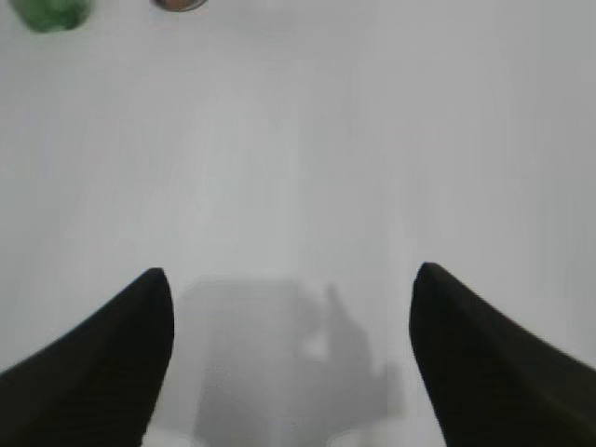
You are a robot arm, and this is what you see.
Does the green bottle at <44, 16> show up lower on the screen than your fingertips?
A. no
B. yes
A
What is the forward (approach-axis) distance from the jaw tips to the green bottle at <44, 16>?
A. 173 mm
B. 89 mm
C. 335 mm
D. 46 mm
C
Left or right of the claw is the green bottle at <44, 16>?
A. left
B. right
A
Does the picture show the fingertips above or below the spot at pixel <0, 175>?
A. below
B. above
A
